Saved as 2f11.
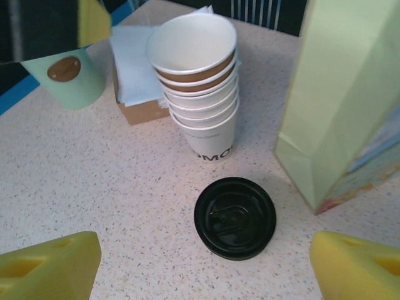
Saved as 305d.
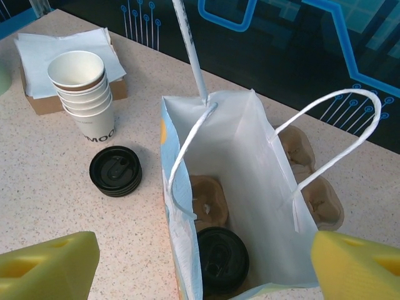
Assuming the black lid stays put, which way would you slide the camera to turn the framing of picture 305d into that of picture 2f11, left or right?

left

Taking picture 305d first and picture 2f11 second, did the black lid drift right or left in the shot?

right

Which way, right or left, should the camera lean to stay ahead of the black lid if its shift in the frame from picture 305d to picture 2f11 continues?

right

